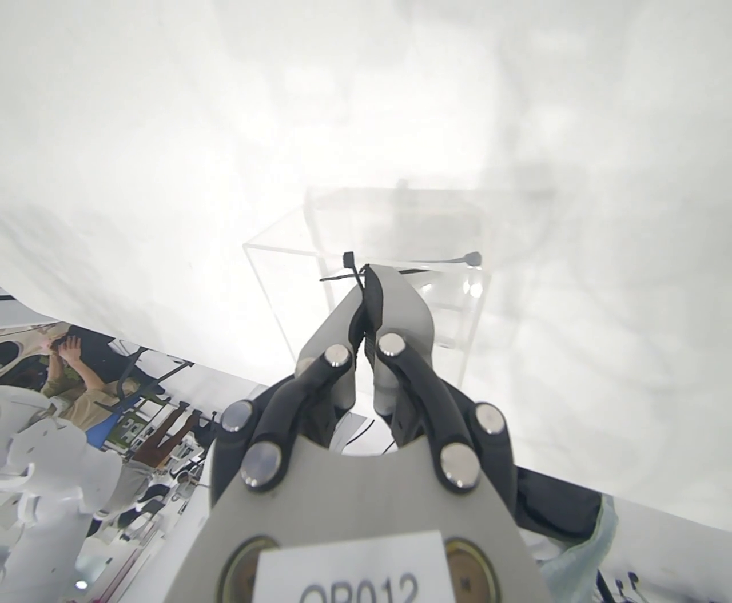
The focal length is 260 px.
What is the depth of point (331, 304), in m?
0.174
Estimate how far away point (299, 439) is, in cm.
6.3
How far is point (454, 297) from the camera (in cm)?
13.6
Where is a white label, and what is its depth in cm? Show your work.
Pixel: (405, 568)
Edges: (257, 567), (447, 567)
Span in pixels = 447 - 257 = 190 px
True span: about 3.2 cm
Depth = focal length * true span / span in pixels = 260 * 3.2 / 190 = 4.4 cm
